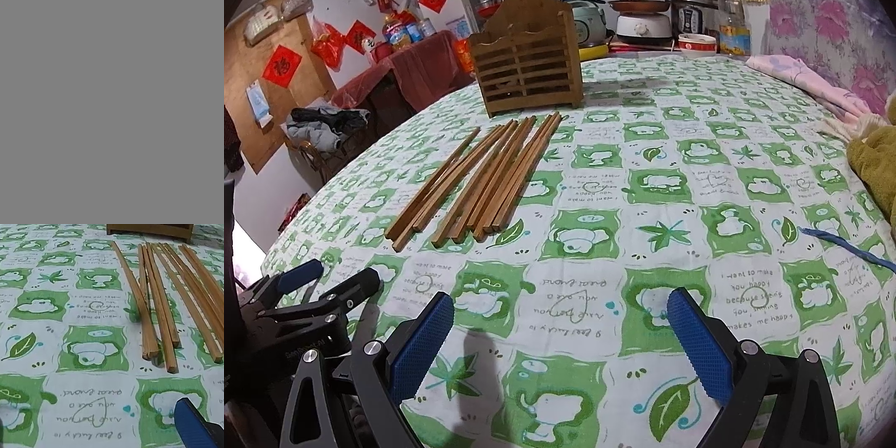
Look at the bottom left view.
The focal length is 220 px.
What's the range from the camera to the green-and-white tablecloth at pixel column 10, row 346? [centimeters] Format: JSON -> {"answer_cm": 14.0}
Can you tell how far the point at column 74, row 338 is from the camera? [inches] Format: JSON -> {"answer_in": 6.0}
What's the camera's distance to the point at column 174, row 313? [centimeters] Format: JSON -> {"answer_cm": 18.6}
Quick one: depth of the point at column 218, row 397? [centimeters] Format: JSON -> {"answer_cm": 12.5}
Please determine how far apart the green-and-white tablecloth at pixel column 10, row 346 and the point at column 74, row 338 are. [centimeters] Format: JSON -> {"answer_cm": 4.5}
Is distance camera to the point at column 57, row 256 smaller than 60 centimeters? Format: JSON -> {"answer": true}
